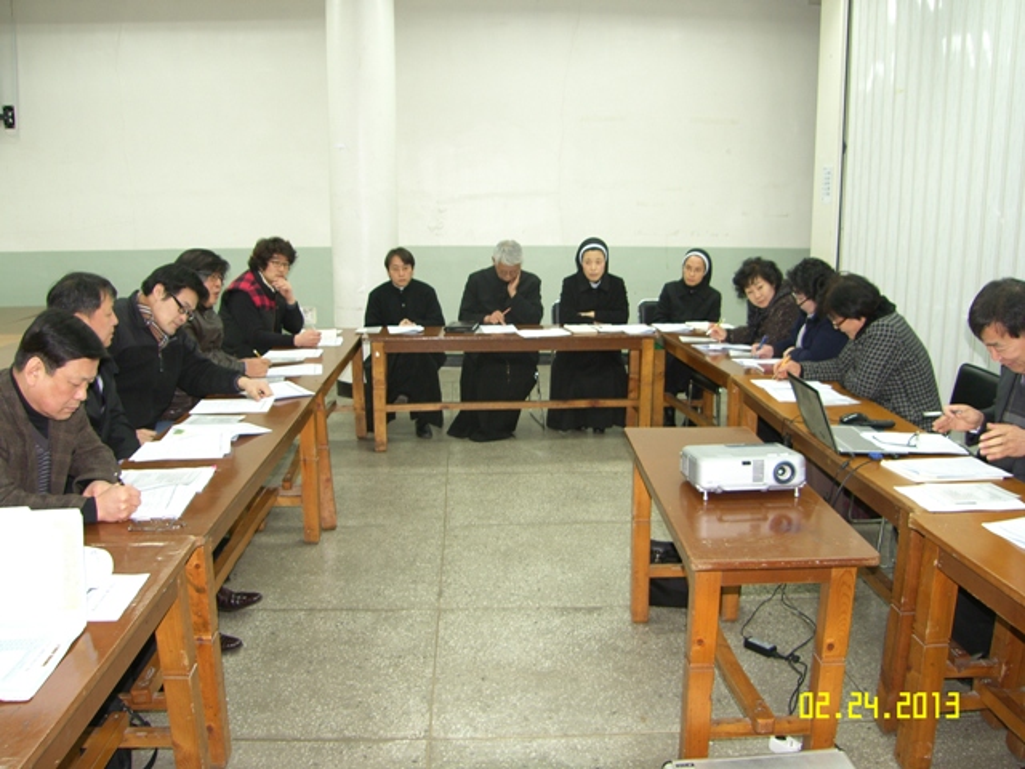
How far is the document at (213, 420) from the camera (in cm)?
323.2
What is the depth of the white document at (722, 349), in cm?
475.8
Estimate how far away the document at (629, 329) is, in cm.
539.0
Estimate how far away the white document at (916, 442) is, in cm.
281.7
